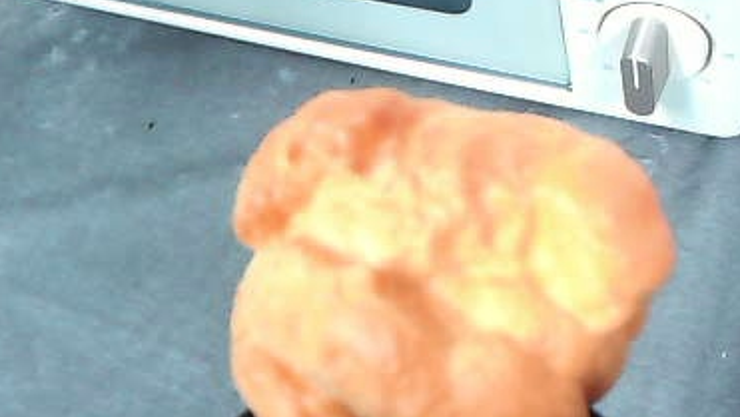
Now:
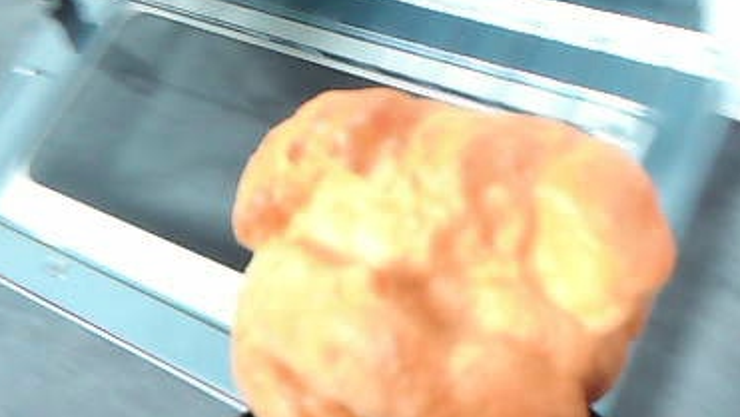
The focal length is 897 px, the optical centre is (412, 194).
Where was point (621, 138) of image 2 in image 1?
hidden
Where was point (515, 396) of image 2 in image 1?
moved
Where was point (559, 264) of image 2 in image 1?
moved
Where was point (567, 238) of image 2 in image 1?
moved
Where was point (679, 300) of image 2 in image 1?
hidden
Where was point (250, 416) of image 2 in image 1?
on the gripper
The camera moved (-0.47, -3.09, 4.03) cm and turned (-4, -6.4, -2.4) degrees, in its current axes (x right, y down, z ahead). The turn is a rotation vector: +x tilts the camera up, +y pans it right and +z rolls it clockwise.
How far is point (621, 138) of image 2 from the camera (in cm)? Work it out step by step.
Same point in image 1: hidden, so can't triangulate
Depth by eye ≈ 33.5 cm
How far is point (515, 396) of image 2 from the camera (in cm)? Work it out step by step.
Same point in image 1: it moved, so can't triangulate
Depth by eye ≈ 8.9 cm
